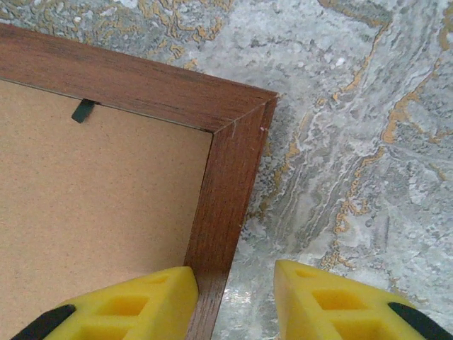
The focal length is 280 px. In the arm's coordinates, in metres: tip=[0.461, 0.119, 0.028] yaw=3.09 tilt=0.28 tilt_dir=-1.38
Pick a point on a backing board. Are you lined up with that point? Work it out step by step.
Backing board: pixel (99, 205)
Going straight down, the gripper lands at: (230, 274)
Offset right in the picture ≈ -0.047 m
Offset up in the picture ≈ 0.023 m
Picture right, in the arm's axes = (cos(yaw), sin(yaw)) = (cos(3.09), sin(3.09)) = (-0.999, 0.052)
Picture up, in the arm's axes = (-sin(yaw), cos(yaw)) = (-0.052, -0.999)
Move = offset right × picture right + offset up × picture up = -0.047 × (-0.999, 0.052) + 0.023 × (-0.052, -0.999) = (0.046, -0.025) m
Target = tip + move = (0.461, 0.119) + (0.046, -0.025) = (0.507, 0.094) m
Length of the move = √(0.046² + (-0.025)²) = 0.052 m
Lined up (within 0.02 m)? 0.052 ≥ 0.02, so no
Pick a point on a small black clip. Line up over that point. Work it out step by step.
Small black clip: pixel (84, 110)
Going straight down, the gripper lands at: (230, 274)
Offset right in the picture ≈ -0.047 m
Offset up in the picture ≈ 0.056 m
Picture right, in the arm's axes = (cos(yaw), sin(yaw)) = (cos(3.09), sin(3.09)) = (-0.999, 0.052)
Picture up, in the arm's axes = (-sin(yaw), cos(yaw)) = (-0.052, -0.999)
Move = offset right × picture right + offset up × picture up = -0.047 × (-0.999, 0.052) + 0.056 × (-0.052, -0.999) = (0.044, -0.058) m
Target = tip + move = (0.461, 0.119) + (0.044, -0.058) = (0.505, 0.061) m
Length of the move = √(0.044² + (-0.058)²) = 0.073 m
Lined up before the move (within 0.02 m)? 0.073 ≥ 0.02, so no
